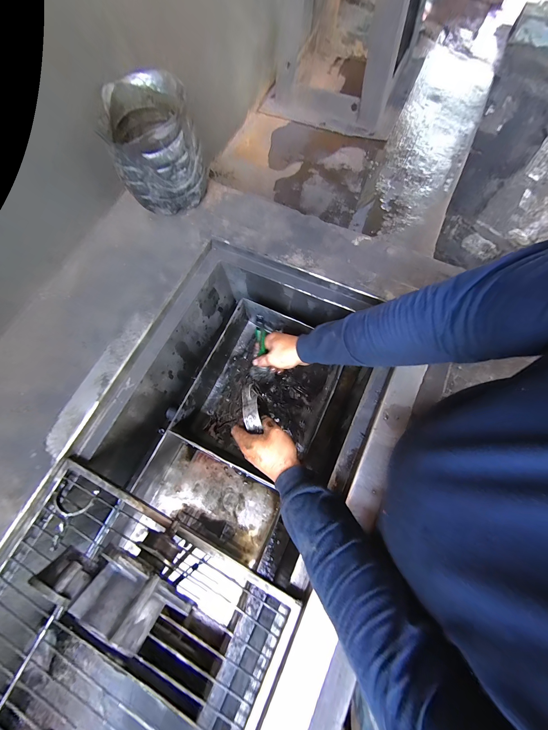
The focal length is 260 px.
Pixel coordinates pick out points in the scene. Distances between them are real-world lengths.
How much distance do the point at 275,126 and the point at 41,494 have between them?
1.122 meters

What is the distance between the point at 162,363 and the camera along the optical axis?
1.768ft

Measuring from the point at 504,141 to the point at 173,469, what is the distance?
1.595m

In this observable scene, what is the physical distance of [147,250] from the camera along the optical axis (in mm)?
540

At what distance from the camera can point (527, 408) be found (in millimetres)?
198

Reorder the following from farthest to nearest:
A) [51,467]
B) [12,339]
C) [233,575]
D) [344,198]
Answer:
1. [344,198]
2. [12,339]
3. [51,467]
4. [233,575]

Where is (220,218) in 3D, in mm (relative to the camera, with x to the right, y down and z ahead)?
(-116, -318, 565)

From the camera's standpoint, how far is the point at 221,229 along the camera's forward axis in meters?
0.560

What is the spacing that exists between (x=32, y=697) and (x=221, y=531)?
1.017 ft

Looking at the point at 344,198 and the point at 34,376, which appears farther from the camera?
the point at 344,198

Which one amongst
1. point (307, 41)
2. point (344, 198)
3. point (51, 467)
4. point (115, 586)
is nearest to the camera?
point (115, 586)

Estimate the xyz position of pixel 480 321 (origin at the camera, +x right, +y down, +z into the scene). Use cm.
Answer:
(22.1, -4.6, 28.0)

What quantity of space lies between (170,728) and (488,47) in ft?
6.190

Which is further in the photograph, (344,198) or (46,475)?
(344,198)

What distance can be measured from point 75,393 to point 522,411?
0.601m

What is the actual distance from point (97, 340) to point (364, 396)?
0.499 metres

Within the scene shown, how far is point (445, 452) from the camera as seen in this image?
24.8cm

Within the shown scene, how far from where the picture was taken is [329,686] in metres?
0.334

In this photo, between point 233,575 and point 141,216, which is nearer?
point 233,575

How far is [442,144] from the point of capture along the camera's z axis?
779mm

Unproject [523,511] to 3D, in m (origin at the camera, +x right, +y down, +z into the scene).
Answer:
(0.168, 0.099, 0.176)

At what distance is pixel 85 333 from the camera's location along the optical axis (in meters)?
0.489

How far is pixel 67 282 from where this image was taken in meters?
0.519
